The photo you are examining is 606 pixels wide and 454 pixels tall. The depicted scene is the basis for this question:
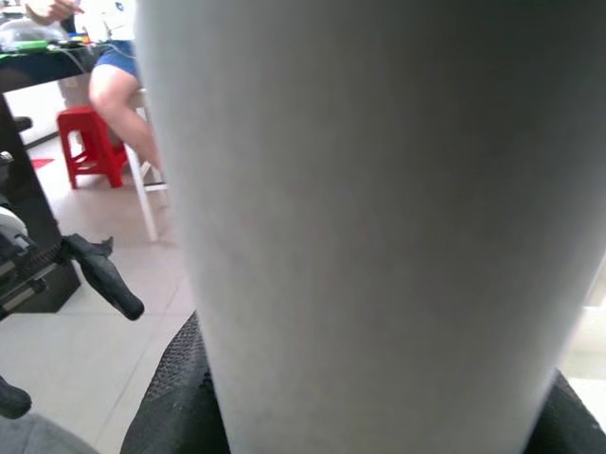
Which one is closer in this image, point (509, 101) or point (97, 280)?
point (509, 101)

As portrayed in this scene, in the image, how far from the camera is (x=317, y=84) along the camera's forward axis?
0.039 metres

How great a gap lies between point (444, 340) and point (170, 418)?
4.4 cm

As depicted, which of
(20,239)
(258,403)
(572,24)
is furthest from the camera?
(20,239)

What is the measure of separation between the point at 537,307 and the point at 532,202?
1.6cm

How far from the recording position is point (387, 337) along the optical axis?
50 mm

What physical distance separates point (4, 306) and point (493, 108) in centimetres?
29.5

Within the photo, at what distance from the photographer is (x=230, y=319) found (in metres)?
0.056

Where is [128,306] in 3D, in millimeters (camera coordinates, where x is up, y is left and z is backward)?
(-55, 116, -252)

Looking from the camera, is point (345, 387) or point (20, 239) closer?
point (345, 387)

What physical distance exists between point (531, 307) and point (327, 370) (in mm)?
28

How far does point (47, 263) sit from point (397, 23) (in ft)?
0.944

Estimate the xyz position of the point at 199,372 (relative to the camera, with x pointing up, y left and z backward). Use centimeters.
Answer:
(-2.6, 1.8, -6.6)

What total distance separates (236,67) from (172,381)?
0.052 m

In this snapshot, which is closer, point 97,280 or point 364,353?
point 364,353

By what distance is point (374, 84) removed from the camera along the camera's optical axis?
38mm

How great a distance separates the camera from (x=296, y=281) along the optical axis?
0.049 metres

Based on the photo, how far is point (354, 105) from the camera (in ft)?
0.129

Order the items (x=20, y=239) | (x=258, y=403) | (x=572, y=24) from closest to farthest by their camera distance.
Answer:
(x=572, y=24), (x=258, y=403), (x=20, y=239)

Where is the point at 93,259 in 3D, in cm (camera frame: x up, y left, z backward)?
(-2.4, 13.9, -25.1)

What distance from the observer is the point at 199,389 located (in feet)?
0.210

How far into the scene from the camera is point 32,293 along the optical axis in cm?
24.9

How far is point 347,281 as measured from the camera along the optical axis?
48 millimetres
